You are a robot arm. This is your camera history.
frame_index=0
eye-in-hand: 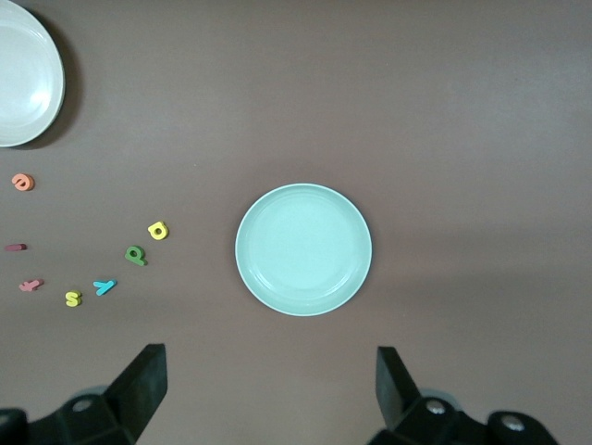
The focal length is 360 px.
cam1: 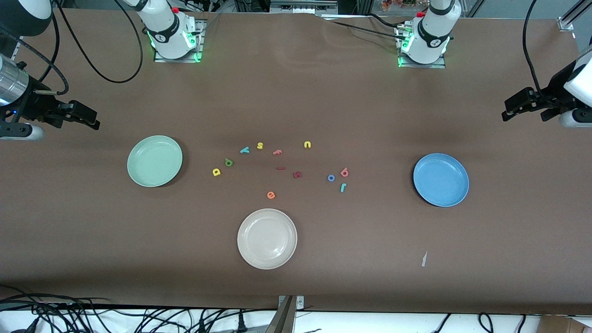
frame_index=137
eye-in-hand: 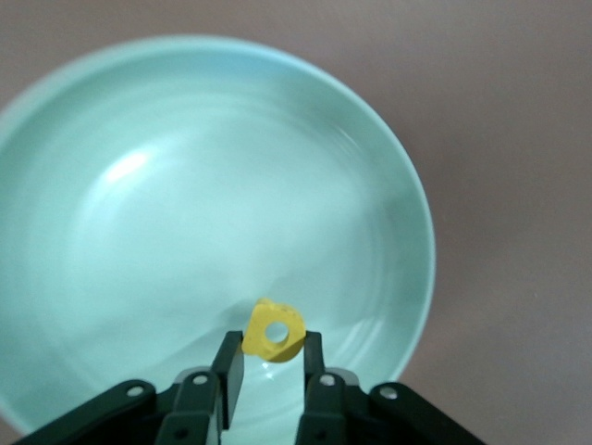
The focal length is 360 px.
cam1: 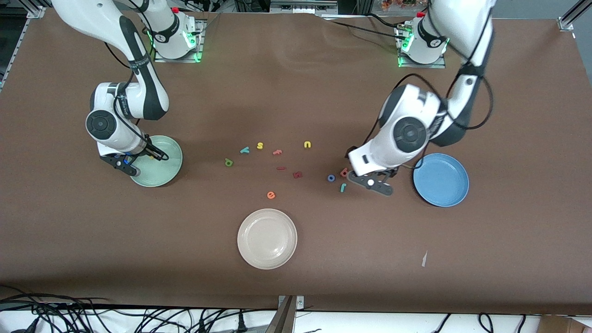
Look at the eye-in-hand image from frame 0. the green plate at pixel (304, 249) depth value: 543 millimetres
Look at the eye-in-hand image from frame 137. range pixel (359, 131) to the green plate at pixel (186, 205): 85 millimetres
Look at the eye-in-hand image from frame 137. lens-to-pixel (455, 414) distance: 227 millimetres
